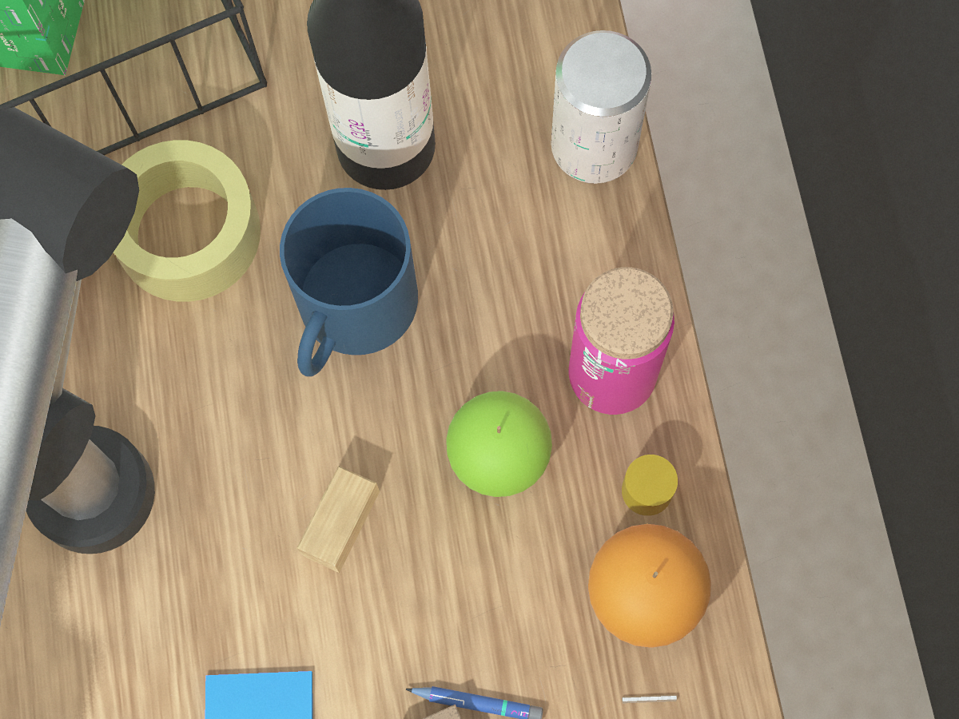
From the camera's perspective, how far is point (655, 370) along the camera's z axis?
104.8cm

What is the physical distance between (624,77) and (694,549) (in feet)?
1.07

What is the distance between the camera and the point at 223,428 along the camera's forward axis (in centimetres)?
112.6

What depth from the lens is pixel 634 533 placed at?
1036 mm

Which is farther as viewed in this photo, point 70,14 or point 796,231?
point 796,231

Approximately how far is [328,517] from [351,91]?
0.29m

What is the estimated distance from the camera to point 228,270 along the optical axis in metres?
1.13

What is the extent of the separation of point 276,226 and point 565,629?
370 millimetres

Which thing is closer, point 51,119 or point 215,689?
point 215,689

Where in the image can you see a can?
(599, 105)

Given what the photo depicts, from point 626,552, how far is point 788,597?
0.76 metres

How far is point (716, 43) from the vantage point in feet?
6.34

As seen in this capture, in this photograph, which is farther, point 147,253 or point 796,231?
point 796,231

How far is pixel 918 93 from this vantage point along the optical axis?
1404mm

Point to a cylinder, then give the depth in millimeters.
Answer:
(649,485), 1075 millimeters

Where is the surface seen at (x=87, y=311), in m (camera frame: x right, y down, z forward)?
(-0.291, -0.035, 1.155)

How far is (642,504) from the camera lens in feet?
3.52

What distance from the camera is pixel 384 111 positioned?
105.6 cm

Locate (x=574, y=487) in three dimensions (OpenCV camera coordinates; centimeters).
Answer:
(6.7, 9.1, 111.0)
